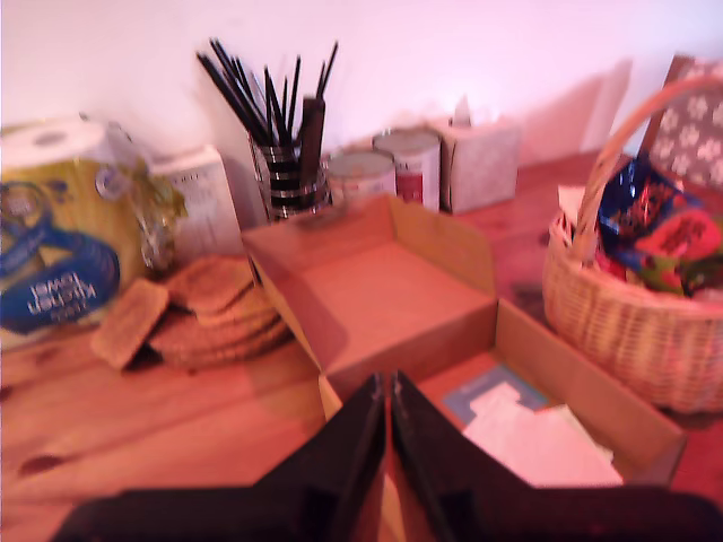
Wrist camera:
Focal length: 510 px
Prompt: How far is the surface at (568, 453) located from the cardboard box located at (452, 340), in meters? Number only.
Response: 0.138

Prompt: How far away from the viewer does the surface at (347, 220) sit, in meters? Number only.
Response: 0.627

Prompt: As seen in the photo, which lies farther from the camera: the cardboard box located at (452, 340) or the surface at (568, 453)?
Response: cardboard box located at (452, 340)

Prompt: Check whether the distance from the camera to the surface at (140, 252) is below 0.3 m. (yes/no)
Response: No.

